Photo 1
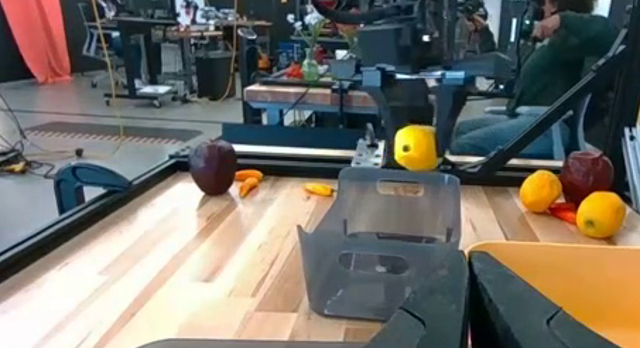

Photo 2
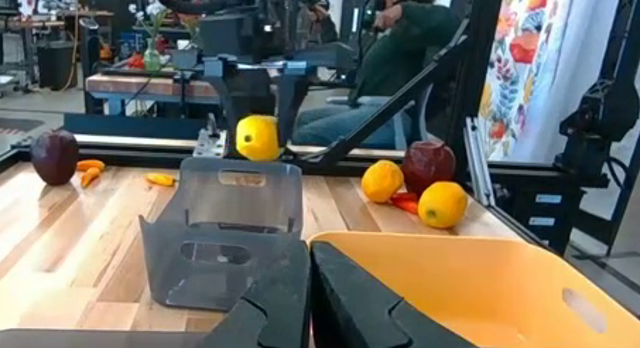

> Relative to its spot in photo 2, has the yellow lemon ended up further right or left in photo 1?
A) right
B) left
A) right
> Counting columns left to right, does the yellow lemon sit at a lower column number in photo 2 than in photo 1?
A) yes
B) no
A) yes
